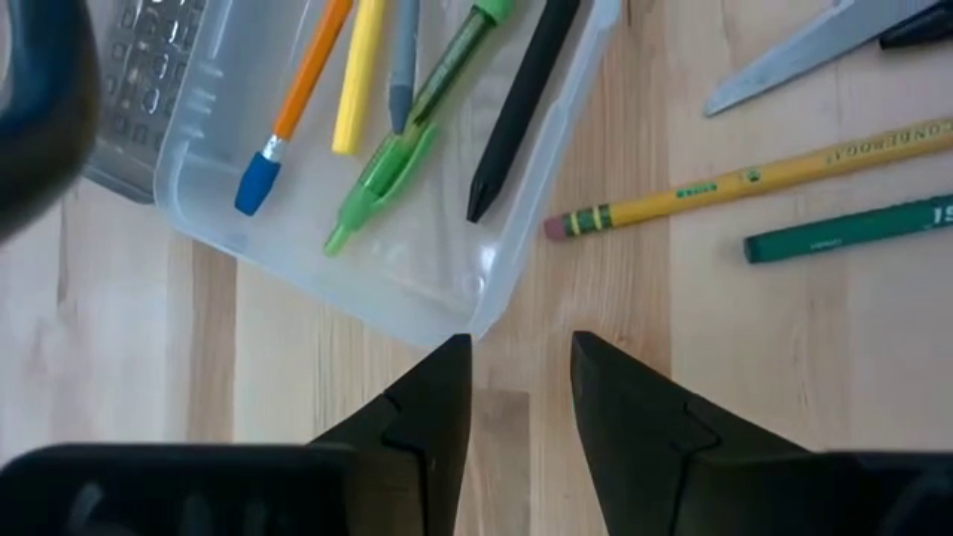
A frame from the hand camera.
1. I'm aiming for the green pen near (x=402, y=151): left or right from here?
left
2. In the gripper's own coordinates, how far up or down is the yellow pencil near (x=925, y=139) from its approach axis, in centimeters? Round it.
up: 5 centimeters
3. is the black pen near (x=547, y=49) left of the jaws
no
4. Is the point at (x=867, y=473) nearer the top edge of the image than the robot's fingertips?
no
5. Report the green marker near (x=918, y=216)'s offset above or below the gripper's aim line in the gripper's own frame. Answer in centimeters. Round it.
up: 3 centimeters
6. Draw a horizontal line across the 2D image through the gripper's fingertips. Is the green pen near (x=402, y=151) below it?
no
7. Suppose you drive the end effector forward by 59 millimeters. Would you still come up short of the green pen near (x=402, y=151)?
yes
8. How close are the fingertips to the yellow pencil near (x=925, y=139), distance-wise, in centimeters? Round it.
approximately 12 centimeters
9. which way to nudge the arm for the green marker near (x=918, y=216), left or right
right
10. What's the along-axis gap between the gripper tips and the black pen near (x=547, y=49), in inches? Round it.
approximately 3 inches
